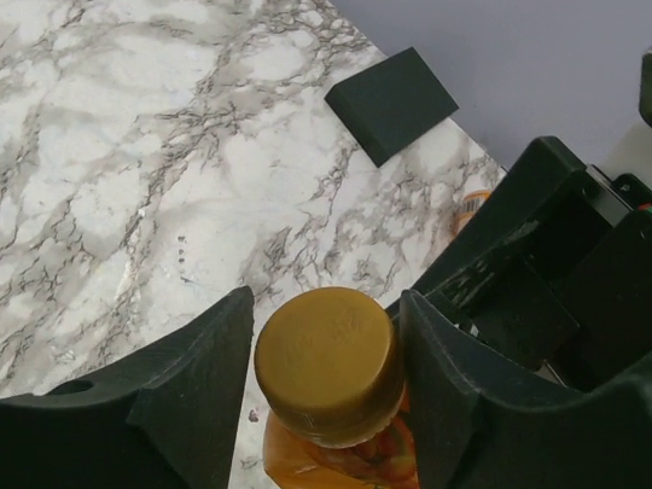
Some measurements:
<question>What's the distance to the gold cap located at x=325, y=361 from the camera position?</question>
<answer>12.0cm</answer>
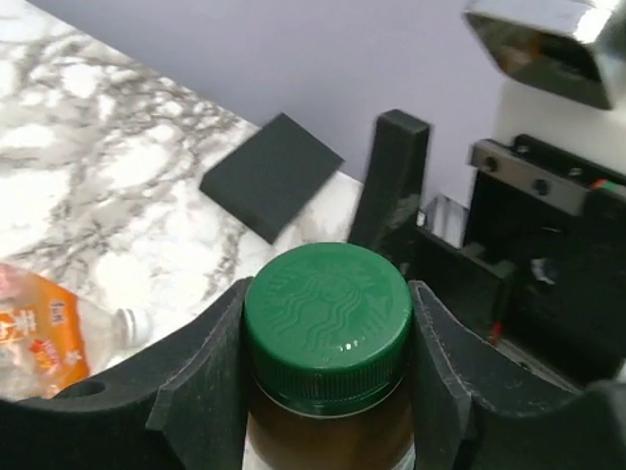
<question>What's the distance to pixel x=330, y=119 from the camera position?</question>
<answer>66.2cm</answer>
